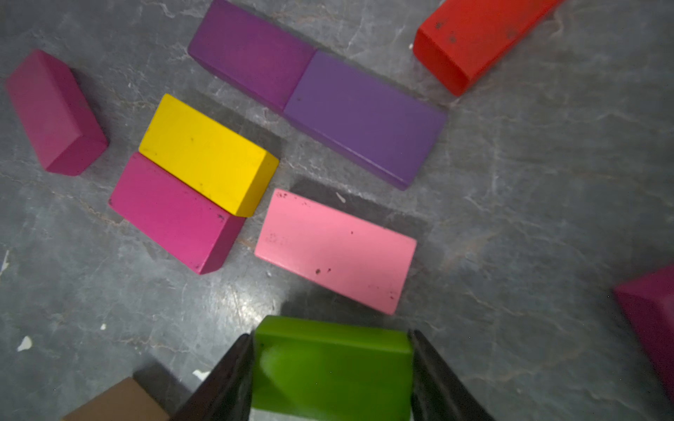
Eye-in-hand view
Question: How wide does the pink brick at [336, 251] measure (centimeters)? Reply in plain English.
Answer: Measured across, the pink brick at [336, 251] comes to 2.8 cm.

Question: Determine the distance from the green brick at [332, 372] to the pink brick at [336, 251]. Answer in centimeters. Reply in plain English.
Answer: The actual distance between the green brick at [332, 372] and the pink brick at [336, 251] is close to 4.1 cm.

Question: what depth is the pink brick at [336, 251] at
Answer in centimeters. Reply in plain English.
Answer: Looking through the camera, the pink brick at [336, 251] is about 9.3 cm away.

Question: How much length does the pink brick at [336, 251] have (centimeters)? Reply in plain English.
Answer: Along its longest axis, the pink brick at [336, 251] measures 6.0 cm.

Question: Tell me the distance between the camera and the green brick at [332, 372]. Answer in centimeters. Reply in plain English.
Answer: From the look of it, the green brick at [332, 372] is 8.6 cm from the camera.

